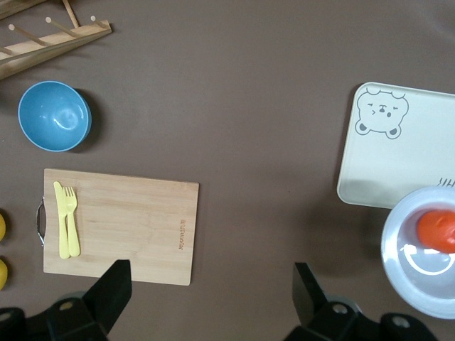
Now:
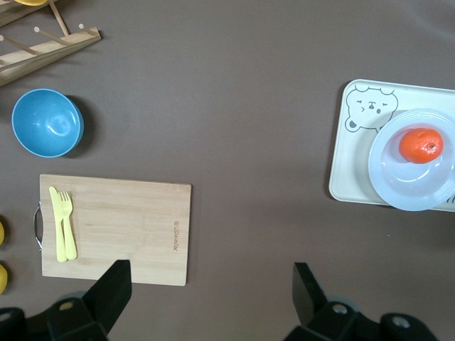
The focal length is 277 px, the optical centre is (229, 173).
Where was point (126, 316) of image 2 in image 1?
[128, 315]
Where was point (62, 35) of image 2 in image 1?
[72, 27]
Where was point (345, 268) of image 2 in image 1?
[350, 271]
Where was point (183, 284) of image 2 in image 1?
[188, 284]
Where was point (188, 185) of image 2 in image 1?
[196, 184]
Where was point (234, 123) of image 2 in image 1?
[245, 122]
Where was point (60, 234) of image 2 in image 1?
[64, 230]
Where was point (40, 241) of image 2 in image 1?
[42, 237]
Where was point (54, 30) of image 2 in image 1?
[64, 22]
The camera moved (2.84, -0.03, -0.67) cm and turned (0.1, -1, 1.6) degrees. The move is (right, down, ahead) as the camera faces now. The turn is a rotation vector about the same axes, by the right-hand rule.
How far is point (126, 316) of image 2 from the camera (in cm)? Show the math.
Match in image 1: (128, 315)
Lens distortion: small
Without the rotation = (128, 315) rotated by (-0.1, 1, -1.6) degrees = (137, 317)
Disparity in x = 137 - 126 = 11 px
Pixels from centre = 137 - 229 = -92 px
Depth = (focal length * move right - pixels from centre * move ahead) / disparity = (277 * 2.84 - (-92) * (-0.67)) / 11 = (786.68 - 61.64) / 11 = 725.04 / 11 = 65.9 cm
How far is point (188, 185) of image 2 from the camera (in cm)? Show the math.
Match in image 1: (196, 184)
Lens distortion: small
Without the rotation = (196, 184) rotated by (-0.1, 1, -1.6) degrees = (201, 185)
Disparity in x = 201 - 188 = 13 px
Pixels from centre = 201 - 229 = -28 px
Depth = (focal length * move right - pixels from centre * move ahead) / disparity = (277 * 2.84 - (-28) * (-0.67)) / 13 = (786.68 - 18.76) / 13 = 767.92 / 13 = 59.1 cm
